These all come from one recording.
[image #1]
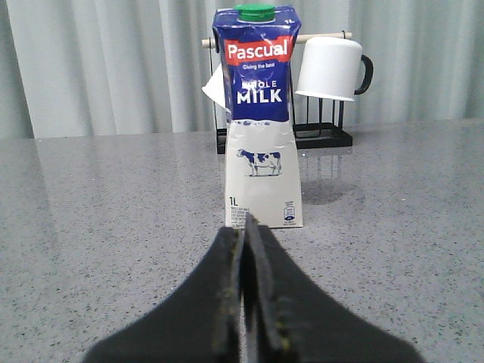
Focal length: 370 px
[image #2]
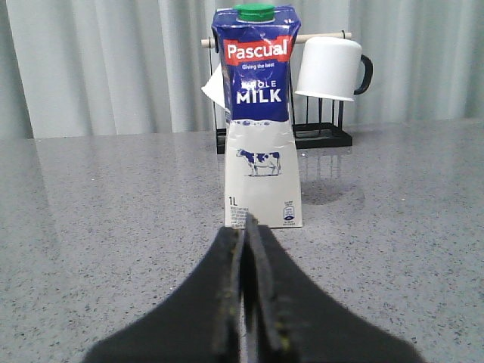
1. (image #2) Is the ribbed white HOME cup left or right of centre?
Right
